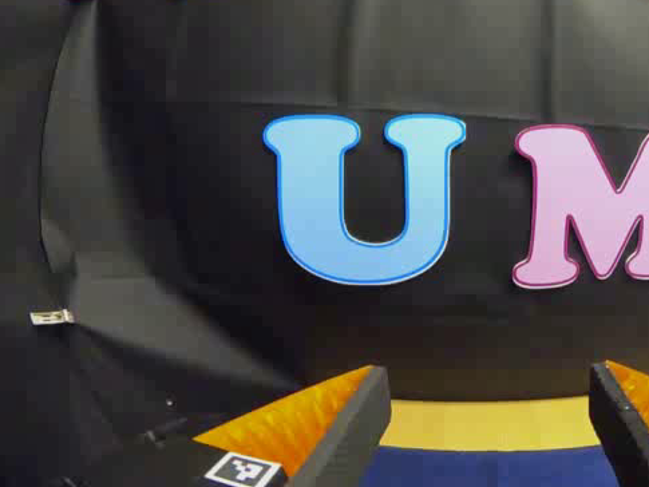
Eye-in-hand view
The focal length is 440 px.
**which is deeper the surface at (158, 75) or the surface at (547, 173)
Answer in JSON.**
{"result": "surface at (158, 75)"}

**how far is it the surface at (158, 75) to the surface at (547, 173)
I need it in m. Answer in JSON.**
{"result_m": 0.876}

**the surface at (475, 221) or the surface at (274, 339) nearer to camera
Answer in JSON.**
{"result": "surface at (475, 221)"}

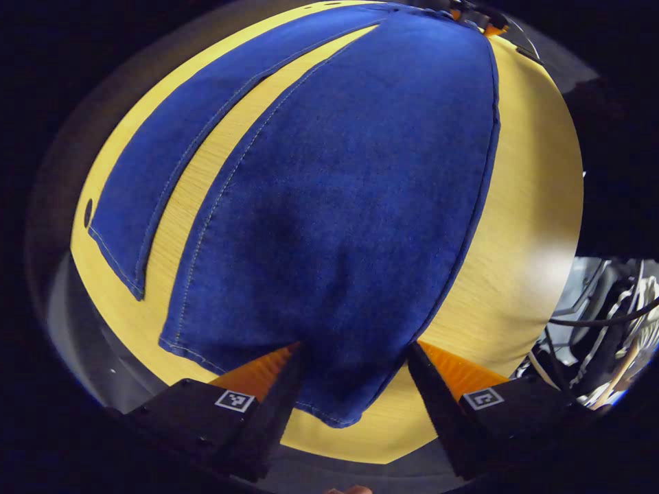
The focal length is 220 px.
**which is deeper the surface at (246, 239) or the surface at (292, 365)
Answer in JSON.**
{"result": "surface at (246, 239)"}

**how far is it the surface at (410, 272) to the surface at (217, 136)
I need it in m. Answer in JSON.**
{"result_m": 0.206}

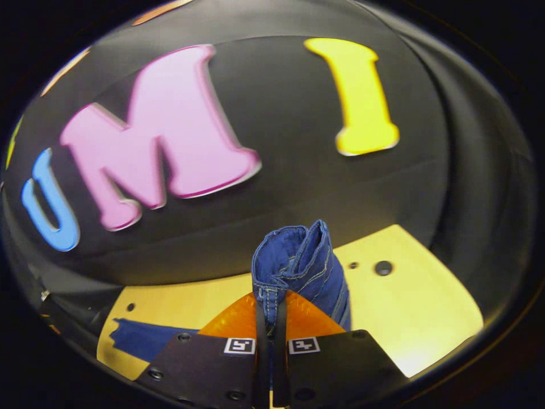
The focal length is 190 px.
**which is deeper the surface at (229, 234) or the surface at (131, 105)
Answer in JSON.**
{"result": "surface at (229, 234)"}

**how far is it the surface at (217, 124) to the surface at (288, 180)
I need it in m. Answer in JSON.**
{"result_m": 0.155}

